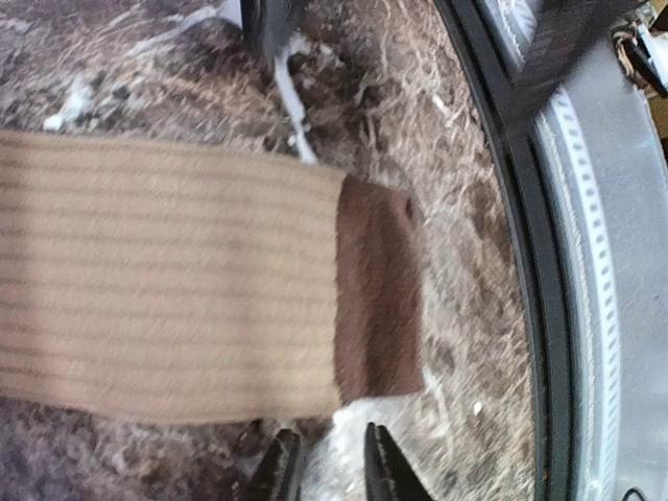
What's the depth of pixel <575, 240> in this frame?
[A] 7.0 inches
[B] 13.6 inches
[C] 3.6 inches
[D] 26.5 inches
A
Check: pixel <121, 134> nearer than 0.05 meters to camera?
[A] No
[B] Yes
A
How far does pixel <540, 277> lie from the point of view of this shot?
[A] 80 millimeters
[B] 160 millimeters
B
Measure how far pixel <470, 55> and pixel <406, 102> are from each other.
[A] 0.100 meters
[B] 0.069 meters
B
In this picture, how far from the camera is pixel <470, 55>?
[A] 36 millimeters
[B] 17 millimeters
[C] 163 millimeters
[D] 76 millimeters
C
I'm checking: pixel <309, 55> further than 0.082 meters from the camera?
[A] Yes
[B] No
A
